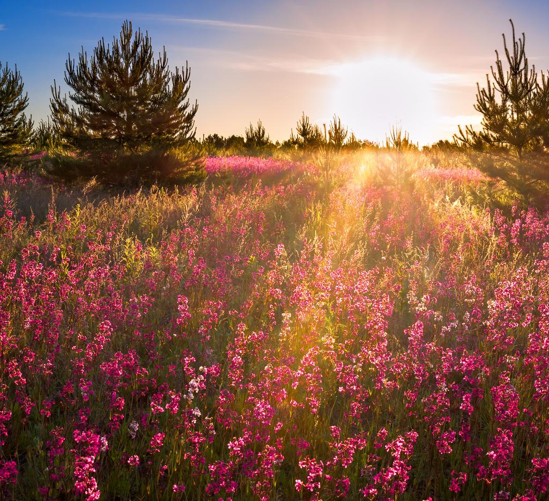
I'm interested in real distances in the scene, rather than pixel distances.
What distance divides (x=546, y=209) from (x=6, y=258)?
35.5 ft

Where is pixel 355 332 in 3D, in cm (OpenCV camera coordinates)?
(80, 82, 413)

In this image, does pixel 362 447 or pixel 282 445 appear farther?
pixel 282 445

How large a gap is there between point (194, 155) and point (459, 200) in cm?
836

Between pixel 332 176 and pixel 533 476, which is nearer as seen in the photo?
pixel 533 476

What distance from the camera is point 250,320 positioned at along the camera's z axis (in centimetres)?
432

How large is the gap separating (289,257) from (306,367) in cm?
344

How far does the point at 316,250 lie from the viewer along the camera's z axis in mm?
5559

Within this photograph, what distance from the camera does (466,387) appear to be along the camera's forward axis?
11.8 feet

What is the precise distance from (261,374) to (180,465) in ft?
3.39

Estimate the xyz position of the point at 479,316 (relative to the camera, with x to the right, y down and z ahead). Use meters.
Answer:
(1.92, 0.61, 3.90)

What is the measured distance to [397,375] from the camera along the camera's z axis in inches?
123

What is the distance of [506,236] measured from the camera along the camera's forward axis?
8.01 metres

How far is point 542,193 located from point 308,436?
33.6 ft

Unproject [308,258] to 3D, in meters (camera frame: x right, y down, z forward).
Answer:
(0.54, 0.13, 6.68)

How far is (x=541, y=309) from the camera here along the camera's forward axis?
13.3 feet

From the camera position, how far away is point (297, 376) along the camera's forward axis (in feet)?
9.41

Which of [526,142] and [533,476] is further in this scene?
[526,142]

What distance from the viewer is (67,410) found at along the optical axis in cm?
298

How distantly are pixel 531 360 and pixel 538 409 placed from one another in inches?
14.0

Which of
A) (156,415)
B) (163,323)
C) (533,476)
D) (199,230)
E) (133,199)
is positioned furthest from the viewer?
(133,199)

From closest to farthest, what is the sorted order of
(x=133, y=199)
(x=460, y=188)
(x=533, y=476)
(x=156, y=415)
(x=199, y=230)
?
(x=533, y=476) → (x=156, y=415) → (x=199, y=230) → (x=133, y=199) → (x=460, y=188)

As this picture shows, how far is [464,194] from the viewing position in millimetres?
12594
